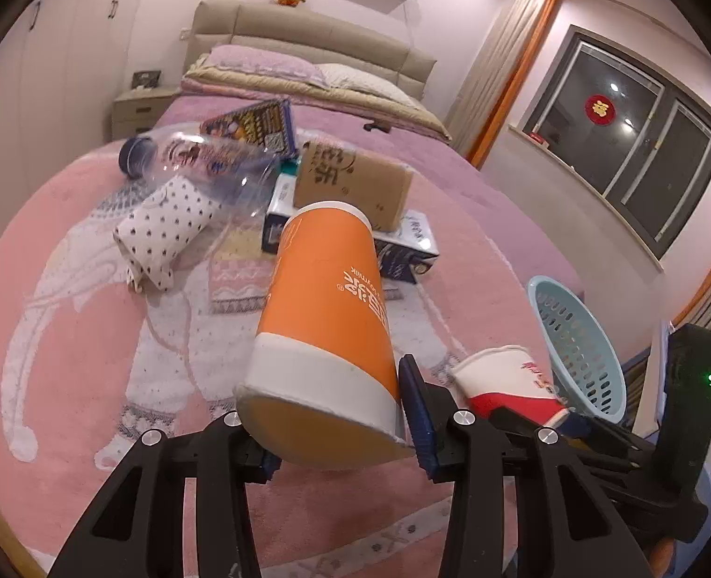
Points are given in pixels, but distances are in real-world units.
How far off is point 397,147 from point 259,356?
51.32 inches

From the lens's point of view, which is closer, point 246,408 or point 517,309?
point 246,408

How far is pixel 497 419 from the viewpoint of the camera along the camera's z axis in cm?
14.2

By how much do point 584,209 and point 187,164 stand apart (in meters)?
2.13

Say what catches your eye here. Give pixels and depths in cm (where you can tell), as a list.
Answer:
- polka-dot paper bag (164, 227): 13.9 cm
- clear plastic bottle (202, 162)
- brown carton (351, 180): 18.7 cm
- printed carton (253, 124): 20.7 cm
- tall orange paper cup (328, 321): 8.5 cm
- dark box (398, 246): 20.5 cm

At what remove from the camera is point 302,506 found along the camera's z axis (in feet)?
0.35

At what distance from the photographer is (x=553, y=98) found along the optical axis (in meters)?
1.50

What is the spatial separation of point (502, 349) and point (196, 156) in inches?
10.53

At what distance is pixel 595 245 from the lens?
1.38 metres

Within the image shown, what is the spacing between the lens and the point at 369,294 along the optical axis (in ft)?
0.35

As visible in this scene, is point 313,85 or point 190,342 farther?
point 313,85

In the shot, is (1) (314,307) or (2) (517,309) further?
(2) (517,309)

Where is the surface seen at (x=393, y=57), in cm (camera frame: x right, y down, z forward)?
(29.6, -177.8, 167.0)

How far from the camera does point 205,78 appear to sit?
0.96 meters

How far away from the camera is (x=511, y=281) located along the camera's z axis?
0.30 metres

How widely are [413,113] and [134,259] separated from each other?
6.127 ft

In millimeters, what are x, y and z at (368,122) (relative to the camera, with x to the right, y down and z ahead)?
(73, -878, 1340)

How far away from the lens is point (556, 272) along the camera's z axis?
36.36 inches
